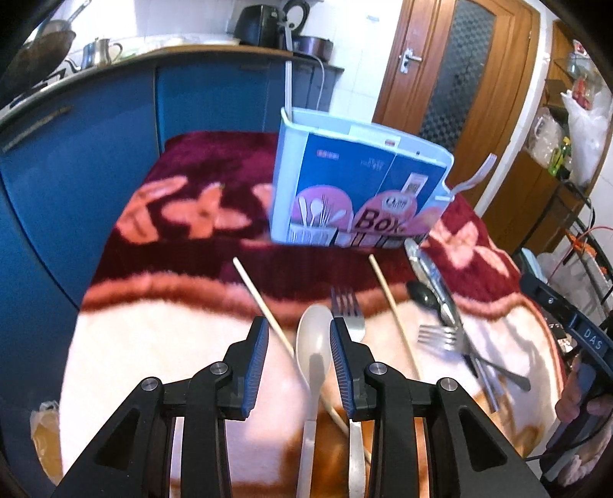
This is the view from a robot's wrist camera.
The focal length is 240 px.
Query: the depth at the spot at pixel (312, 59) (millimeters)? Roughly is fine.
Result: 795
Query: Distance of the spot at pixel (246, 274) from the lens (millimeters)? Roughly is fine.
Result: 186
Query: Checking: how far is the spot at pixel (385, 111) from my camera right now (millimeters)? Roughly is fine.
Result: 1161
